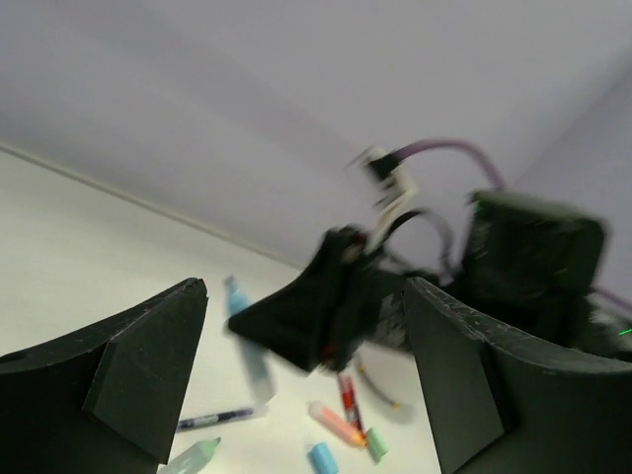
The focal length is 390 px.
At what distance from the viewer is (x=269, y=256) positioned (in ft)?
2.786

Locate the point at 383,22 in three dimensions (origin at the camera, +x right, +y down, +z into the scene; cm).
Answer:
(11.0, -37.3, 64.8)

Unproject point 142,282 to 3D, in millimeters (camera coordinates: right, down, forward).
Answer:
(-247, 56, 540)

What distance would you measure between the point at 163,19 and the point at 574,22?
0.763 metres

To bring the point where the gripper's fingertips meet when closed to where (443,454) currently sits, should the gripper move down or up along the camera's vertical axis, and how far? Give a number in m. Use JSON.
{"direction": "down", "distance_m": 0.041}

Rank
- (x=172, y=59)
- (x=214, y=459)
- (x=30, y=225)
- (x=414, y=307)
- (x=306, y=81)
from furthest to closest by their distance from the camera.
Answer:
(x=306, y=81), (x=172, y=59), (x=30, y=225), (x=214, y=459), (x=414, y=307)

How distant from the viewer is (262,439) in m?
0.471

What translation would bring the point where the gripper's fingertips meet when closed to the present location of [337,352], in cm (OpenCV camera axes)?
(1.8, 5.5, 10.1)

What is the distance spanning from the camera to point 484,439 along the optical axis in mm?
78

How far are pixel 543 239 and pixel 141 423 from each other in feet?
0.666

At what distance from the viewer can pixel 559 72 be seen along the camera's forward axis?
81.7 cm

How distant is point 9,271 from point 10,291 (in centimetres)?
3.1

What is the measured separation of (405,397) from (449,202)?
49.4 cm

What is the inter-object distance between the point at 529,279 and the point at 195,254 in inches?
22.35

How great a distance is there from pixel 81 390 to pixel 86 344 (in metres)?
0.013

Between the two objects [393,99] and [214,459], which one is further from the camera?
[393,99]

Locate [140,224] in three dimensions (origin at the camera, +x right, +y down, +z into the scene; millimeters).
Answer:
(-295, -30, 637)

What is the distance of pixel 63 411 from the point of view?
6.7 cm

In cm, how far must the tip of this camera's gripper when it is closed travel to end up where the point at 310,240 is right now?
75.5

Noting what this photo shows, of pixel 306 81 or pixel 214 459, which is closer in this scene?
pixel 214 459

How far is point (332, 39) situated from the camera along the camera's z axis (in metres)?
0.643

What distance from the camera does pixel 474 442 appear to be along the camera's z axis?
0.272 ft

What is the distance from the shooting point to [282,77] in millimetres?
657

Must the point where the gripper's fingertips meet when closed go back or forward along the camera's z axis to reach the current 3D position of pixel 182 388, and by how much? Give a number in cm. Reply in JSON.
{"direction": "back", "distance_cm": 2.5}

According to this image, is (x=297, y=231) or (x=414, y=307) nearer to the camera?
(x=414, y=307)

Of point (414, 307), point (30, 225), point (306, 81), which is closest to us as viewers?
point (414, 307)

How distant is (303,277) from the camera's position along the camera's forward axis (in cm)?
26.1
